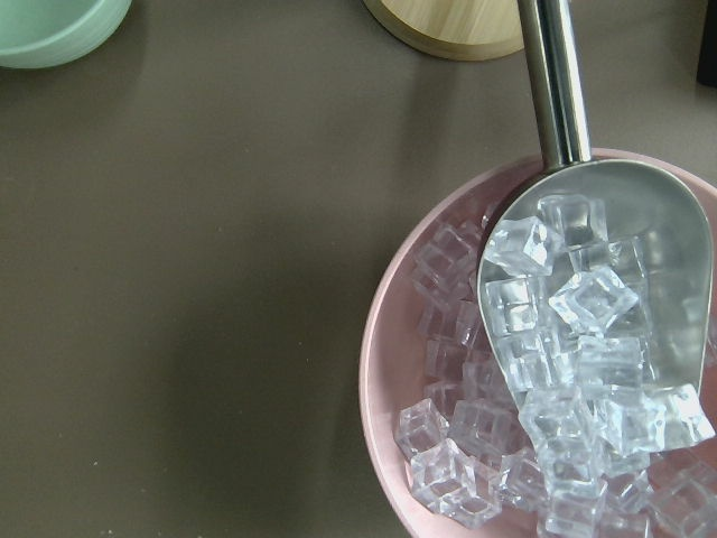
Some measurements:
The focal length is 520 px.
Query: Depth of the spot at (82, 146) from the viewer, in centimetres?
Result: roughly 31.5 centimetres
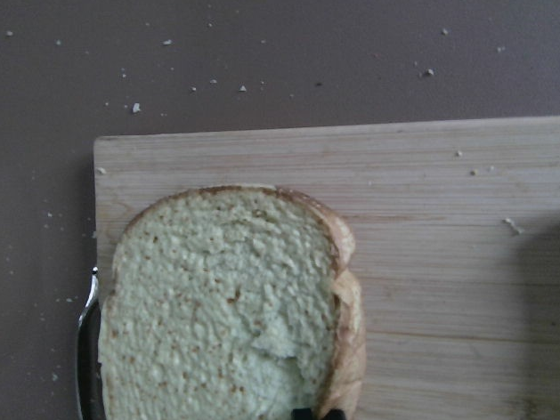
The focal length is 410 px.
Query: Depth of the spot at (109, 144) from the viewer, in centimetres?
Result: roughly 19.9 centimetres
